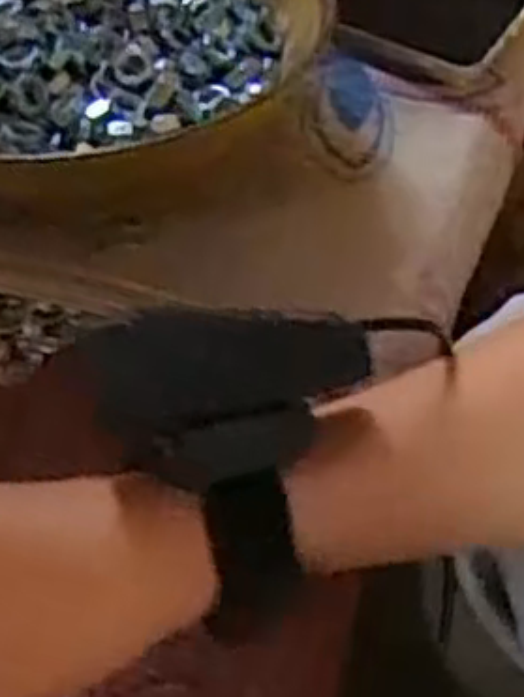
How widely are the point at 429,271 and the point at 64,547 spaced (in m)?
0.21

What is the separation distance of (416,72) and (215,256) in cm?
13.3

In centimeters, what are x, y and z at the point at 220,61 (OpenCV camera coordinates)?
(-1.7, -11.6, 48.4)

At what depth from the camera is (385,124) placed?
1.668 ft

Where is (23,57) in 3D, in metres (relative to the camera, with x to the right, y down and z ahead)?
(-0.096, -0.118, 0.491)

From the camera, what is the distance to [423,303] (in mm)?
462

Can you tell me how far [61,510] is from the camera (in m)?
0.31

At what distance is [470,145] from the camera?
0.50 metres

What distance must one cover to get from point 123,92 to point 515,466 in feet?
0.78

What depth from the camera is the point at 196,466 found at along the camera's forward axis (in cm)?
30.3

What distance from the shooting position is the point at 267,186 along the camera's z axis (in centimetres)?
48.0

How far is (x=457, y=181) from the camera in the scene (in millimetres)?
491

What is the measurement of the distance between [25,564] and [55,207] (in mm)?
206

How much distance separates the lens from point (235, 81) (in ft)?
1.57

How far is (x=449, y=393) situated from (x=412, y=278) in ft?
0.43

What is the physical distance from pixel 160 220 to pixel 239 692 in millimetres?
178

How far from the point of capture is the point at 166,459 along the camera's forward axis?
0.996 feet

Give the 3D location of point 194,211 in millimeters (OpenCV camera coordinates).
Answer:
(-26, -54, 476)
